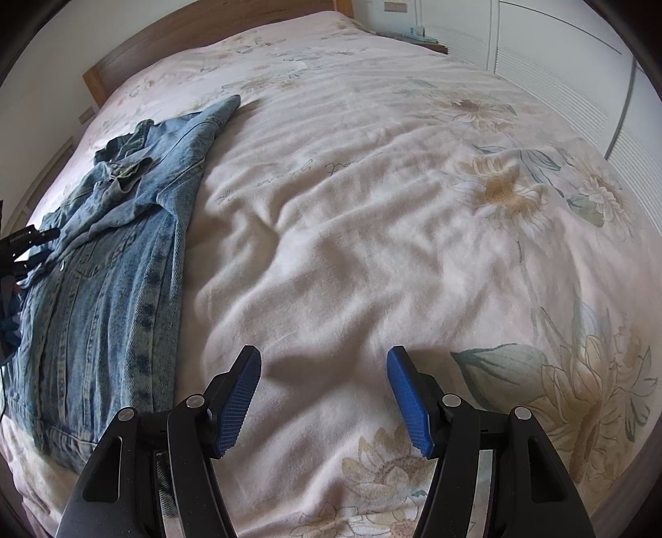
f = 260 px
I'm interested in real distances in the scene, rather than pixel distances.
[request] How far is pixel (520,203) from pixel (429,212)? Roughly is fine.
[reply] 9 cm
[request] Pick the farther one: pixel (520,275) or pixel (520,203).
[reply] pixel (520,203)
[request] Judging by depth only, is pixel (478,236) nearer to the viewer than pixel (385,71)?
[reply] yes
